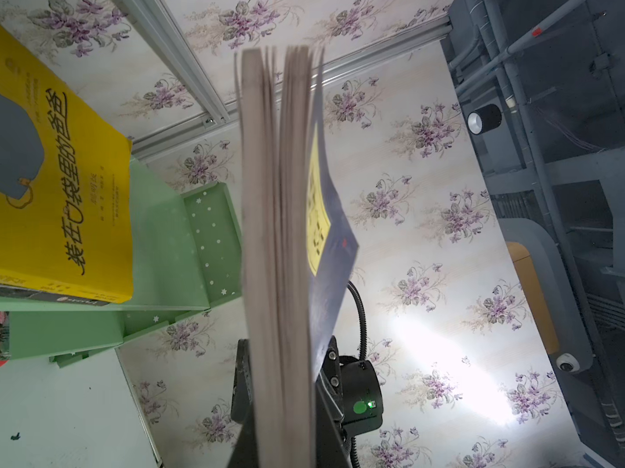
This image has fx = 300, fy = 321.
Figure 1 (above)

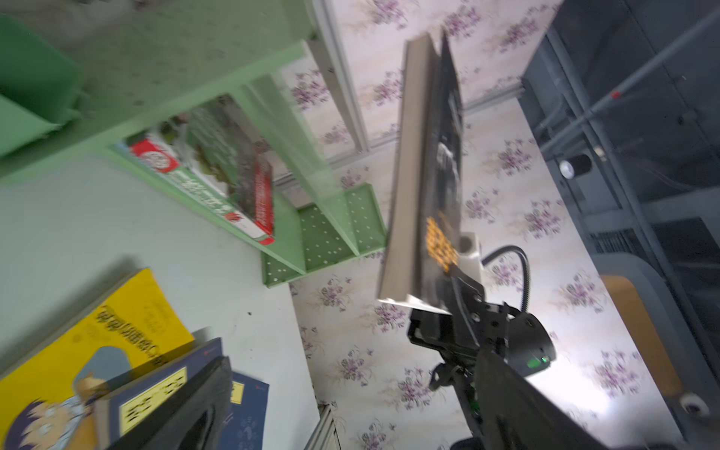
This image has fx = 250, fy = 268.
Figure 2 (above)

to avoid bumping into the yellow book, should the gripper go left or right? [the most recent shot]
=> right
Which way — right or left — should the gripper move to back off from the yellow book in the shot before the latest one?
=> right
